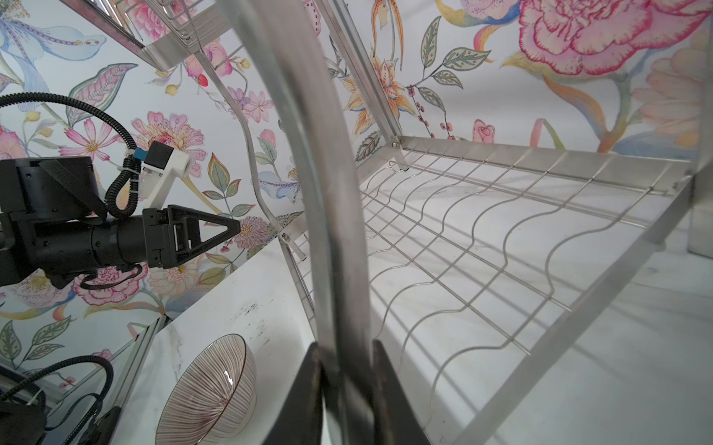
What's the depth of pixel (265, 284) in this frame?
a. 27.1 cm b. 48.4 cm
b

What's the depth of pixel (223, 238) in this frame?
a. 14.6 cm b. 6.8 cm c. 31.6 cm
c

What's the depth of pixel (474, 135) in this frame?
a. 66.7 cm b. 94.8 cm c. 47.0 cm
c

What's the depth of pixel (153, 113) in this frame?
a. 49.2 cm b. 217.3 cm c. 103.4 cm
a

What's the depth of pixel (434, 247) in this frame?
a. 20.5 cm b. 7.8 cm c. 12.6 cm d. 33.3 cm
d

What's the depth of pixel (183, 417) in this frame?
a. 57.6 cm b. 29.5 cm
b

